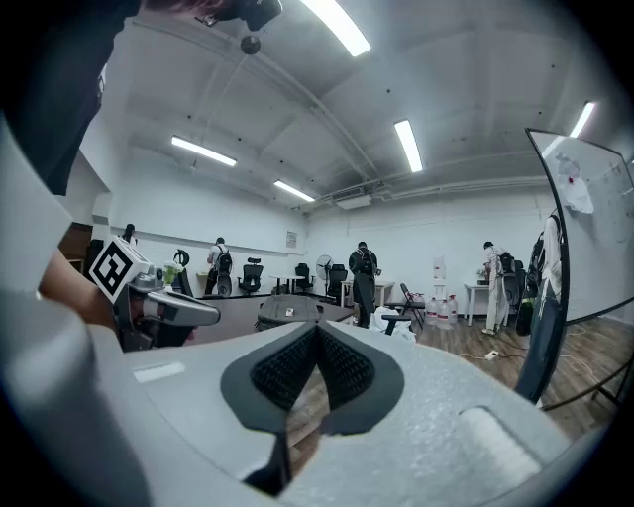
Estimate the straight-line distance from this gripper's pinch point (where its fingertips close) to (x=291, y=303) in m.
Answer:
0.887

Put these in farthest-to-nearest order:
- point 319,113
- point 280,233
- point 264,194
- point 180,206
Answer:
point 280,233
point 264,194
point 180,206
point 319,113

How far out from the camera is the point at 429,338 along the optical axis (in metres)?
1.713

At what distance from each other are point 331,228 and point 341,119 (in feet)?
9.966

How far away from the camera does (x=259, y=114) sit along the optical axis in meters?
1.866

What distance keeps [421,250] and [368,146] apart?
2.461m

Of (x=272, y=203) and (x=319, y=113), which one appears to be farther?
(x=272, y=203)

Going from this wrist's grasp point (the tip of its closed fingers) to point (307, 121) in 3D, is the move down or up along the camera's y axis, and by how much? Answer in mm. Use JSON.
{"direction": "up", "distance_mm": 2154}

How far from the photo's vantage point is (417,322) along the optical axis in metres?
2.371

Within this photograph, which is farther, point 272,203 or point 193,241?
point 272,203

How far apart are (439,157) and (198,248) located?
5.778 m

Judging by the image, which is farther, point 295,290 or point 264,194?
point 295,290

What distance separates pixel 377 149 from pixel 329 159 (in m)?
1.040

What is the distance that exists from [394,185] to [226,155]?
364.4 cm

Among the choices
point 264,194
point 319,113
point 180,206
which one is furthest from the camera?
point 264,194

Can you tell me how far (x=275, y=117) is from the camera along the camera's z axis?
6.436ft

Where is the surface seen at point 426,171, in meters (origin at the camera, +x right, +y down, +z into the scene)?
(2.444, -1.688, 2.697)

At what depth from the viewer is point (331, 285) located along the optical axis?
12.135 feet

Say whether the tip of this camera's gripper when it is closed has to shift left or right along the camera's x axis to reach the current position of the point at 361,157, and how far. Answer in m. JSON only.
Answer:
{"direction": "right", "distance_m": 0.940}

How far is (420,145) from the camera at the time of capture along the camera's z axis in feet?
7.478

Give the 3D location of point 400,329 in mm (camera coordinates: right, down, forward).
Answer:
(766, 749, 1167)

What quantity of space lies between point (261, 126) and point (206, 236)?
2.605 meters

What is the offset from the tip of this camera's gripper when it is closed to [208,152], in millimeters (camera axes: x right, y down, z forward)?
(-1745, -1584, 1770)

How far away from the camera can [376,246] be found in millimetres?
3635

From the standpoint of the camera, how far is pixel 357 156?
110.71 inches

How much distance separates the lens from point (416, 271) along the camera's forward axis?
9.585 feet

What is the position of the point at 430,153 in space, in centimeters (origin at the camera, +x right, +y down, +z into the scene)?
(240.7, -198.3, 241.9)
